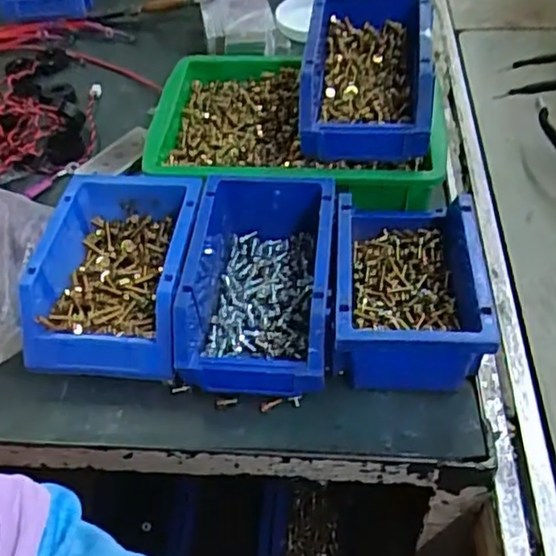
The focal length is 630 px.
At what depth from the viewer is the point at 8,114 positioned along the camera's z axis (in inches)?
25.10

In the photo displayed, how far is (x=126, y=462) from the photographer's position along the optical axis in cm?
44.5

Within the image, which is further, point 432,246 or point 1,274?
point 432,246

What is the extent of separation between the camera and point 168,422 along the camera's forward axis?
1.464ft

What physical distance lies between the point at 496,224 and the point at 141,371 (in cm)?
35.6

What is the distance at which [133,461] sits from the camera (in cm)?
44.3

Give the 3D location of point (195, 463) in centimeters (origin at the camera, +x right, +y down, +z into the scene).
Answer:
(-5.7, 12.8, 43.6)

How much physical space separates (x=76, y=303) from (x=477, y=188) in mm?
393

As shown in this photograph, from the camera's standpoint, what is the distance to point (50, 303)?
47.0 cm

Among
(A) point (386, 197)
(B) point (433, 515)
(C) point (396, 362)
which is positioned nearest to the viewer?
(C) point (396, 362)

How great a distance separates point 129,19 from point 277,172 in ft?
1.567

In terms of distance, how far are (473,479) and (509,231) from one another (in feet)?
0.841

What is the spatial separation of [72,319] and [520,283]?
367 millimetres

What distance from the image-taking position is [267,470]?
43.7cm

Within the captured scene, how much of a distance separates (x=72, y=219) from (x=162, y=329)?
138 millimetres

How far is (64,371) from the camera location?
1.482 feet

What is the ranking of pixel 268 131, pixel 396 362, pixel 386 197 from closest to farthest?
pixel 396 362 < pixel 386 197 < pixel 268 131

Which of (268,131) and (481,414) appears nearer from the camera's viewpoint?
(481,414)

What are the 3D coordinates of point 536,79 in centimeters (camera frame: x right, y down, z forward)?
(25.8, -19.9, 63.2)

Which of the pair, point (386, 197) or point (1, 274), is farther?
point (386, 197)

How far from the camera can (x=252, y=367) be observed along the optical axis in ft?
1.404

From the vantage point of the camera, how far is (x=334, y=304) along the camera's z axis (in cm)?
41.5

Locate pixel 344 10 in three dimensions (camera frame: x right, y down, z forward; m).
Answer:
(0.060, -0.241, 0.575)
